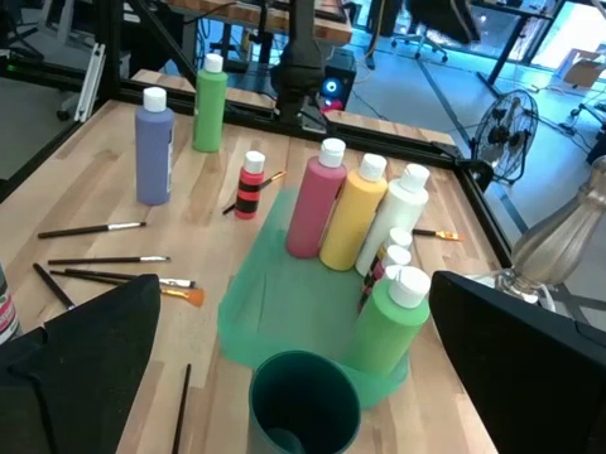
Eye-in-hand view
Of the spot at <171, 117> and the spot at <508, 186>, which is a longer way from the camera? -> The spot at <508, 186>
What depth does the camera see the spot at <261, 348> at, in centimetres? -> 39.5 centimetres
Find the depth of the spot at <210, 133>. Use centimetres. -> 69.8 centimetres
